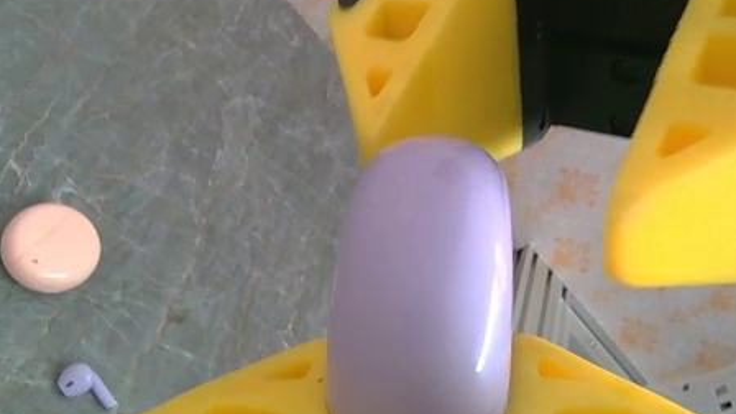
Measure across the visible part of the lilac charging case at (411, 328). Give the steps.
Physical span ≈ 1.9 cm
Opposite edges: (329, 324), (511, 335)
Span in the image = √((511 − 329)² + (335 − 324)²) = 182 px
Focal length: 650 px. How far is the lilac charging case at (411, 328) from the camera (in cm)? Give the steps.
Distance from the camera = focal length × physical span / span in the image = 650 × 1.9 / 182 = 6.8 cm
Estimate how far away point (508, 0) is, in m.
0.135
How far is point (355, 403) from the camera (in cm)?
6.4
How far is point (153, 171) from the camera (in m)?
0.440
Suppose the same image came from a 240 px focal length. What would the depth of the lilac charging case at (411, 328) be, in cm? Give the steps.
Distance from the camera = focal length × physical span / span in the image = 240 × 1.9 / 182 = 2.5 cm
